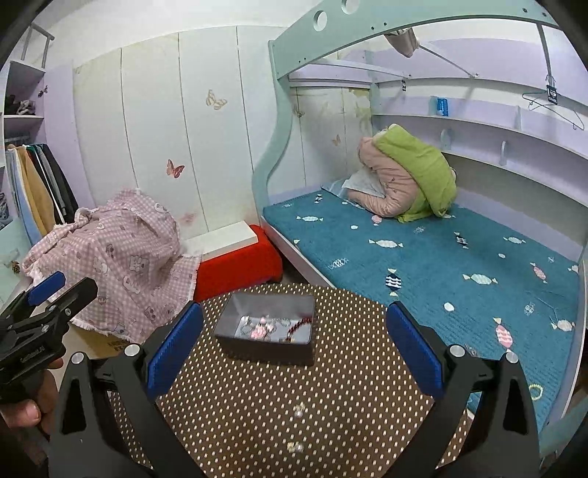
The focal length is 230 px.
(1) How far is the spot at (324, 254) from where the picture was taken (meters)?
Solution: ~1.058 metres.
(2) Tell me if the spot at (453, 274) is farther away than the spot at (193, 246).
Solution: No.
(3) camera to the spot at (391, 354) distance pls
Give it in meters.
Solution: ~0.293 metres.
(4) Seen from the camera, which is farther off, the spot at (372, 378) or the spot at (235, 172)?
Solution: The spot at (235, 172).
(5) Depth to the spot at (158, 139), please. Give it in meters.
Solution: ~1.145 metres.
